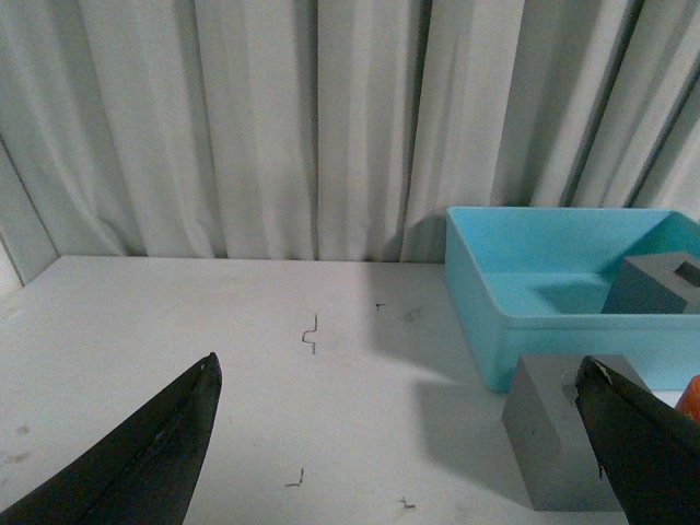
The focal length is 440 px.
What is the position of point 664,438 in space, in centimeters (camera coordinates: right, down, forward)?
(5.4, 2.9, 7.4)

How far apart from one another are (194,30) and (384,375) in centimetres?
43.5

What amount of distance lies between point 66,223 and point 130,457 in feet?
2.208

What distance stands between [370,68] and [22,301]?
1.722 ft

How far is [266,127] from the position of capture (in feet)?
1.747

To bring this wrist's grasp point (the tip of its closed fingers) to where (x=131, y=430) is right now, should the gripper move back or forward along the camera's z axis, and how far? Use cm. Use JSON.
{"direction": "back", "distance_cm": 2.8}

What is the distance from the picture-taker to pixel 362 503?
34.1 centimetres

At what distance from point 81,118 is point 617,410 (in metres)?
0.641

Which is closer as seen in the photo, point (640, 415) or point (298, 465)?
point (640, 415)

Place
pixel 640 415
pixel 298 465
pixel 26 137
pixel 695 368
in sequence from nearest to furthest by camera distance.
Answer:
pixel 640 415 → pixel 298 465 → pixel 695 368 → pixel 26 137

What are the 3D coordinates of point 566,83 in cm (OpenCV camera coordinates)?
(25.5, -21.8, 51.0)

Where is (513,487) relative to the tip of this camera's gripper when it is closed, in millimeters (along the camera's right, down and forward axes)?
(124, 156, 251)

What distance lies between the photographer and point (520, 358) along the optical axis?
1.210 ft

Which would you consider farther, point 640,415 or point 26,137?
point 26,137

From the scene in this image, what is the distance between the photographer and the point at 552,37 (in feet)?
1.604

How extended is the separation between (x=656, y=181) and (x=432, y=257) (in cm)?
31.1

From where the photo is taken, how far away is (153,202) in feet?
1.948

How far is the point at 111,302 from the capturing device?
558 mm

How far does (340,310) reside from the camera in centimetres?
55.3

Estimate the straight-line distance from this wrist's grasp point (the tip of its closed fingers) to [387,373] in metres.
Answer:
0.373

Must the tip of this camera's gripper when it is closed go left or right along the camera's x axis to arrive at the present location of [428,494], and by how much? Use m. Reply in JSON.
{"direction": "right", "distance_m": 0.054}

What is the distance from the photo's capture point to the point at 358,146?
0.541 metres

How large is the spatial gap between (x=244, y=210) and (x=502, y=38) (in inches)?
14.83

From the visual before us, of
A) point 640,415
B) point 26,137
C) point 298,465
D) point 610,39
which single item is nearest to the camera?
point 640,415

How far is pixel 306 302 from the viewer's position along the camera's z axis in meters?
0.565

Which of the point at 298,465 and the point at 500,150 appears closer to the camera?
the point at 298,465

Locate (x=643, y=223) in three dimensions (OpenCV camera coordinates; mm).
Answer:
(401, -62, 591)
